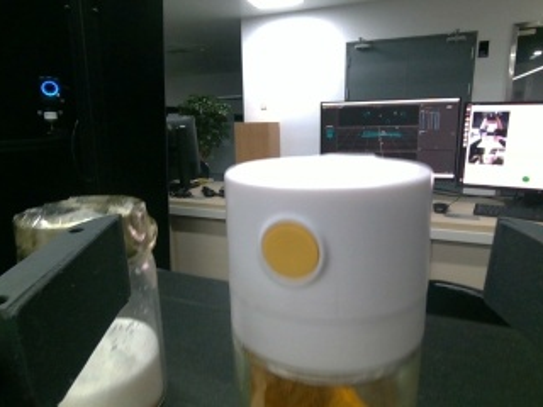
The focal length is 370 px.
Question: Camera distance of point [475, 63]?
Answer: 256.6 centimeters

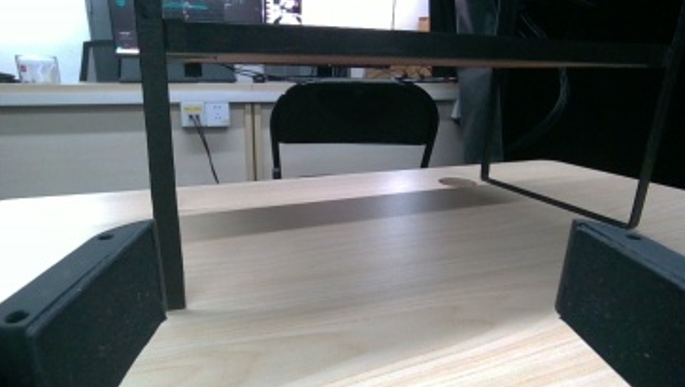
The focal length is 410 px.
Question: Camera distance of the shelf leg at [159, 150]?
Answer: 23.7 centimeters

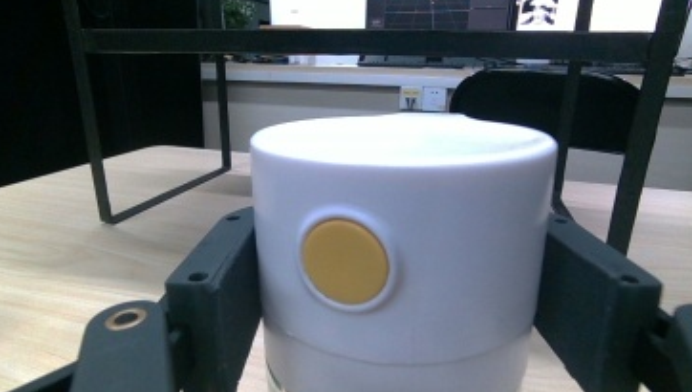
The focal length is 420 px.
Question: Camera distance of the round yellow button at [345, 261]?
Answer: 7.0 centimeters

